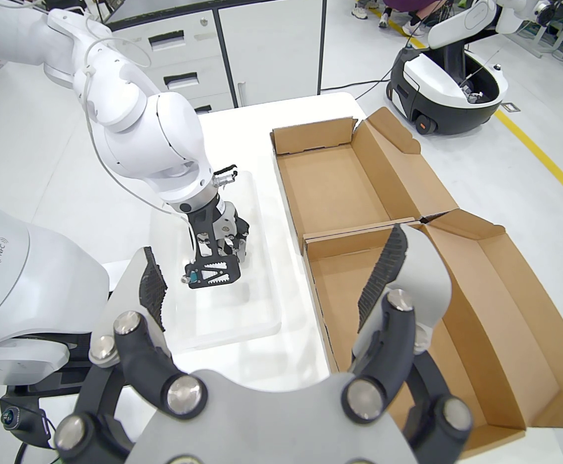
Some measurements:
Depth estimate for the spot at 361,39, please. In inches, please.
98.1 in
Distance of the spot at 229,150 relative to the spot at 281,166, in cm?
15.7 cm
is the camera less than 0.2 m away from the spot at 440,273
yes
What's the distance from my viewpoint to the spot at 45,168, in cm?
165.4 cm
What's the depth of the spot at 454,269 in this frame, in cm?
37.8 cm
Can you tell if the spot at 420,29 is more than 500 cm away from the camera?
no
